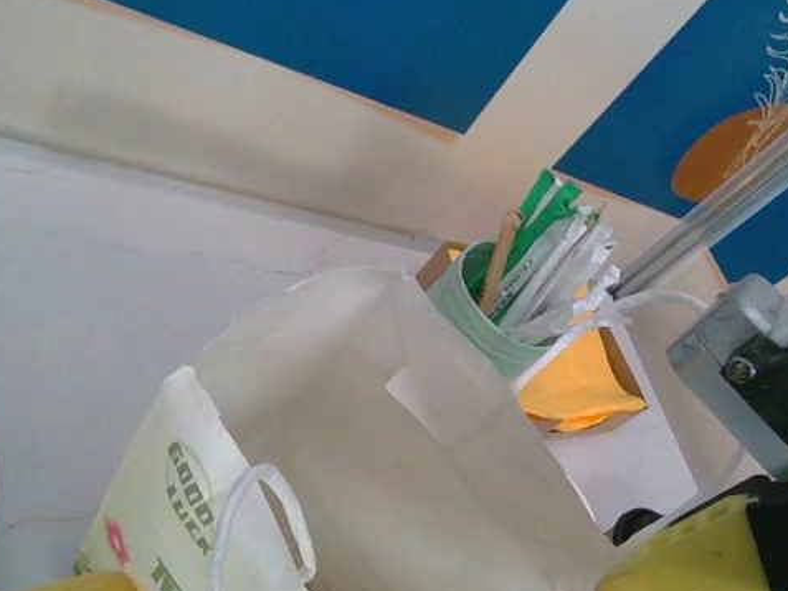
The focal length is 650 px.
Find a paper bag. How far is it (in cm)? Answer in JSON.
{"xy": [445, 515], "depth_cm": 31.7}
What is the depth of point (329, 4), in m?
0.502
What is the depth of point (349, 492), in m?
0.351
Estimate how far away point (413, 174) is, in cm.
68.2
